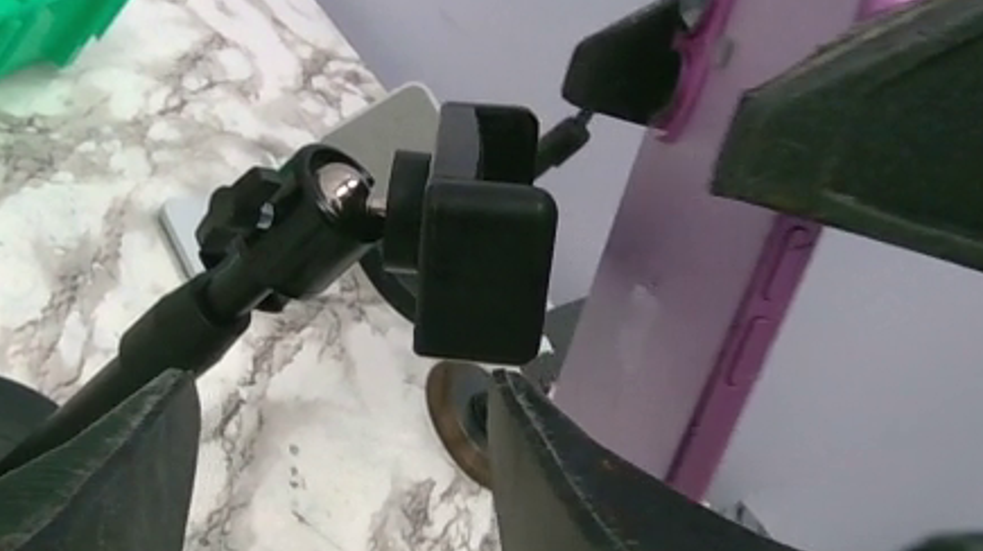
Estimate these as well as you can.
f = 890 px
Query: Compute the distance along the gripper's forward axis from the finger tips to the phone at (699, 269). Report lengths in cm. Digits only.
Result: 1.3
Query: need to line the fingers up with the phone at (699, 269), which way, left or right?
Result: right
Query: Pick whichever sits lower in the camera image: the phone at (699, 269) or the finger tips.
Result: the finger tips
